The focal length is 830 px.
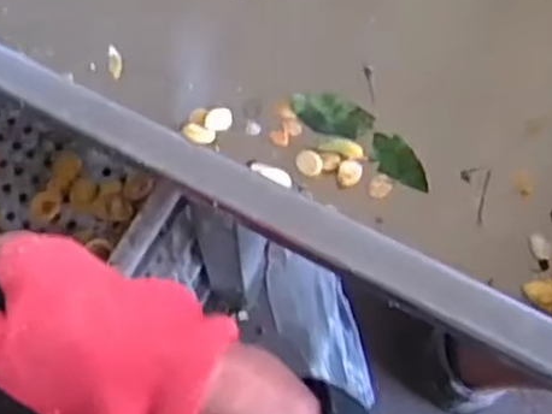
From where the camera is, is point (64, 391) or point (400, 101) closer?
point (64, 391)

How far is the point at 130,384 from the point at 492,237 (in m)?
0.199

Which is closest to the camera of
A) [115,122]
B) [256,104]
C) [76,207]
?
[115,122]

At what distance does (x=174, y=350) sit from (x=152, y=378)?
13mm

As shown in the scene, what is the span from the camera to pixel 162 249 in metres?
0.629

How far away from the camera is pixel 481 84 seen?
460 millimetres

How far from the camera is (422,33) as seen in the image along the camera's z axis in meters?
0.471

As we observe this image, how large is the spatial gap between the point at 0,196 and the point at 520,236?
58.2cm

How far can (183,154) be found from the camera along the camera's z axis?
36.3 cm

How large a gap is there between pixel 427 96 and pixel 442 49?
0.120 feet

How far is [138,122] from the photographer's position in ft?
1.211

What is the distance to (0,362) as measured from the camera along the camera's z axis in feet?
0.949

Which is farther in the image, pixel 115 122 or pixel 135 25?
pixel 135 25

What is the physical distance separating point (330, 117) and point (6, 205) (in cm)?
50.5

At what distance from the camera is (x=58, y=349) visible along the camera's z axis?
29.0cm

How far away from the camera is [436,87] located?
17.97 inches

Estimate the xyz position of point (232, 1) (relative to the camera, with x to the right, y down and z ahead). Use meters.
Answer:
(-0.024, -0.113, 0.448)

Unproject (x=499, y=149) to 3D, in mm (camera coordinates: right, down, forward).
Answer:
(115, -30, 430)

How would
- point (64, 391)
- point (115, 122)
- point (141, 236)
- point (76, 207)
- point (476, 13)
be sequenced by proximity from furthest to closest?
point (76, 207) → point (141, 236) → point (476, 13) → point (115, 122) → point (64, 391)

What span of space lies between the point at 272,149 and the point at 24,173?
0.483 metres

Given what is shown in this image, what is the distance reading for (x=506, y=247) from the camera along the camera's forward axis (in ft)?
1.324

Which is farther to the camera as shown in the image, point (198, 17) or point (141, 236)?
point (141, 236)

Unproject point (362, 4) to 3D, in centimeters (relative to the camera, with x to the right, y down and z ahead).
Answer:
(5.0, -11.7, 47.1)
